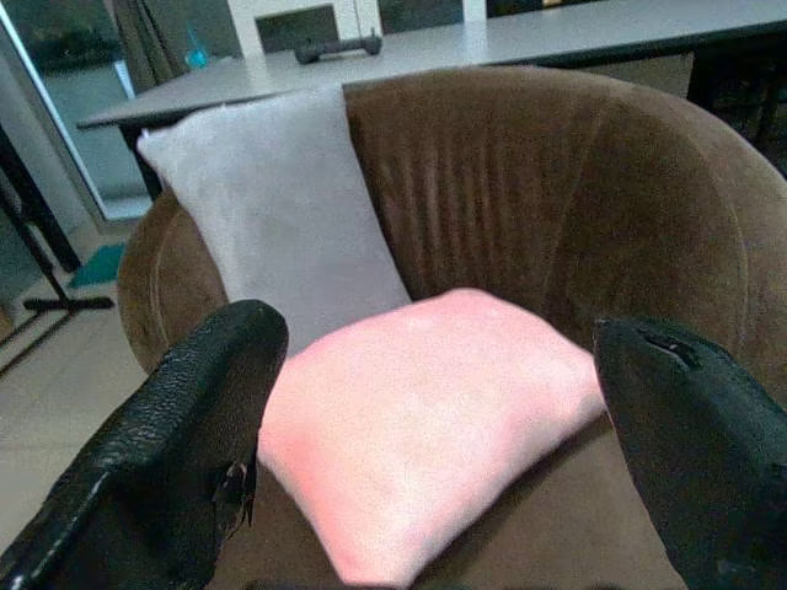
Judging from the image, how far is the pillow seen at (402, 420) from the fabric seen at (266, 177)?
35.7 cm
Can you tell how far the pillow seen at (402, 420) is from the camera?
48.9 cm
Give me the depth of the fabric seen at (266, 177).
64.6 cm
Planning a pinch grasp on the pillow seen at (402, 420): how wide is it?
24.4 cm
